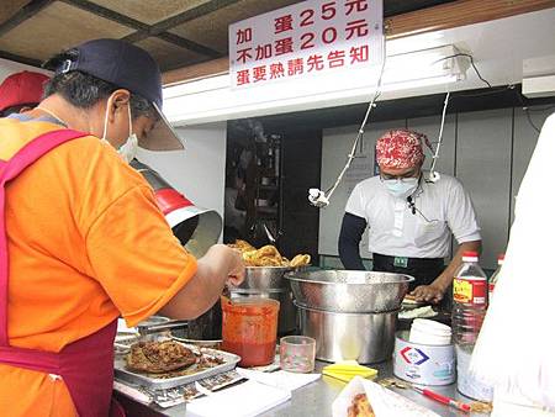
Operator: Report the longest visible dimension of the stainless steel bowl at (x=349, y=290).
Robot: roughly 0.26 m
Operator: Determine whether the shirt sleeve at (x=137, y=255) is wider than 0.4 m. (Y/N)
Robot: N
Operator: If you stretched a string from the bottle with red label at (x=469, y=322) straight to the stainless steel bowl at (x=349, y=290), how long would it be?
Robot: roughly 0.27 m
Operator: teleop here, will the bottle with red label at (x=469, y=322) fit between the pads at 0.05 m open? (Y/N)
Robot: N
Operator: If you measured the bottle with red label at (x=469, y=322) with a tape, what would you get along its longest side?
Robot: roughly 0.32 m
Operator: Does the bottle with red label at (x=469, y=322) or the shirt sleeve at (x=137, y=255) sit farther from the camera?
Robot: the bottle with red label
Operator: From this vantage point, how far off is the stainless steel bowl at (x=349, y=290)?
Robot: roughly 1.54 m
